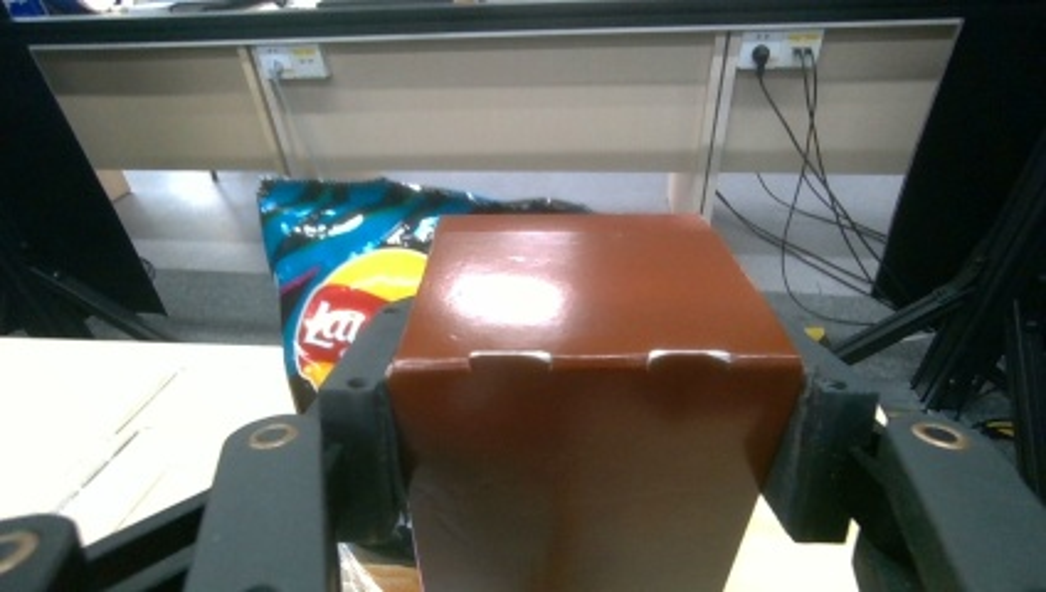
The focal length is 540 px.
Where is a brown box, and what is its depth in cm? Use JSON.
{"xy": [598, 371], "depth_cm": 6.8}
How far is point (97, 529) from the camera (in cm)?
30.1
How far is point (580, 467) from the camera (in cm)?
7.7
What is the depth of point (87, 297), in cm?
124.5
